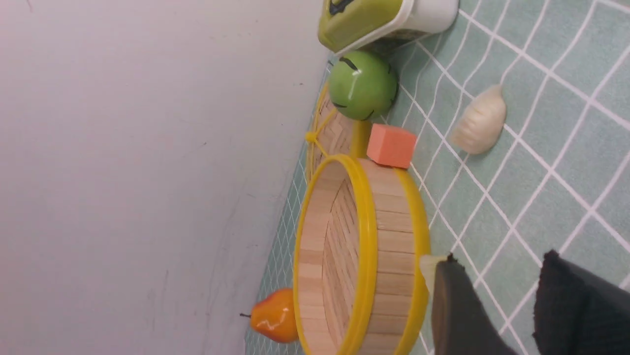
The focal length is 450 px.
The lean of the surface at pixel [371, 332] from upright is 3 degrees.
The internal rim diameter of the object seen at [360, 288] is 21.8 cm.
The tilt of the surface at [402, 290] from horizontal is 90 degrees.
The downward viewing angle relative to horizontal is 18 degrees.
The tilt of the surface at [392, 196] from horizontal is 88 degrees.
